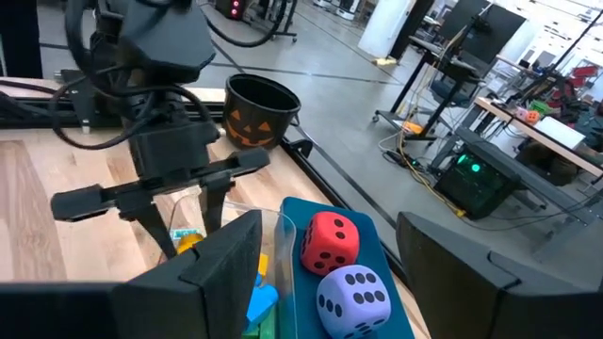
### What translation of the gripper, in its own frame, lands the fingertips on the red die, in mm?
right 37 millimeters, then down 219 millimeters, then forward 324 millimeters

